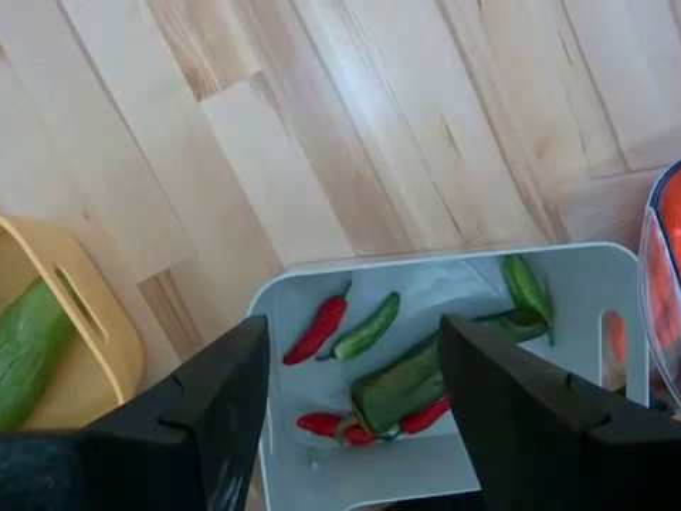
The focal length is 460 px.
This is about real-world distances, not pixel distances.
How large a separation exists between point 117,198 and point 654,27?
0.35 metres

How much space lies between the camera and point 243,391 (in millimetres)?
77

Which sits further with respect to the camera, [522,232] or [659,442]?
[522,232]

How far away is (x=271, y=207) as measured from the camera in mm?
286

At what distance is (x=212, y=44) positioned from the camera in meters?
0.27

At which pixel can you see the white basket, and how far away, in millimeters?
(576, 304), 275 millimeters

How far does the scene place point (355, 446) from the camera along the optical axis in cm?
30.4

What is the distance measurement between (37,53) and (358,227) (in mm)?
218

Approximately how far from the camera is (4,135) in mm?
264

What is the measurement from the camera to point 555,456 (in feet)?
0.21

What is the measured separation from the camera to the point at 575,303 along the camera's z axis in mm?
276

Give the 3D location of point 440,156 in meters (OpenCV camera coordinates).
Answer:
(0.062, -0.061, 0.293)

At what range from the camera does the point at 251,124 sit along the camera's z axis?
0.28 m

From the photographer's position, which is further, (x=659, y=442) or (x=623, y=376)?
(x=623, y=376)

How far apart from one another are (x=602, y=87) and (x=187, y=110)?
0.26 meters

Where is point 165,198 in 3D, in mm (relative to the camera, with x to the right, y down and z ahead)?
(-108, -35, 278)

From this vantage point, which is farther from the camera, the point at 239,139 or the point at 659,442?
the point at 239,139

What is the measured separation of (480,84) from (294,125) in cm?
11.7
